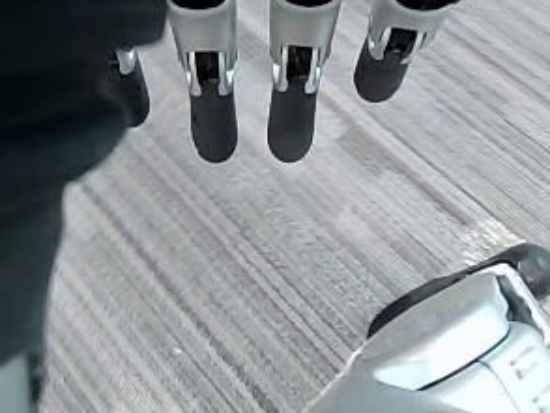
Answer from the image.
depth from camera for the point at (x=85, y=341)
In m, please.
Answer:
Maybe 0.585 meters.
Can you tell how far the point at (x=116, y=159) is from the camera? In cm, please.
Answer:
Estimated at 62.9 centimeters.
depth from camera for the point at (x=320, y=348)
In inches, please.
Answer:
Somewhere near 21.0 inches.
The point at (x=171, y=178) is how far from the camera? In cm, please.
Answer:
60.9 centimeters or so.
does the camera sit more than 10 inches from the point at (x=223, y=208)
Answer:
yes
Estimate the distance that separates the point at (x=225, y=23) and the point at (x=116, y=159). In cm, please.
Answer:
That's roughly 53.1 centimeters.
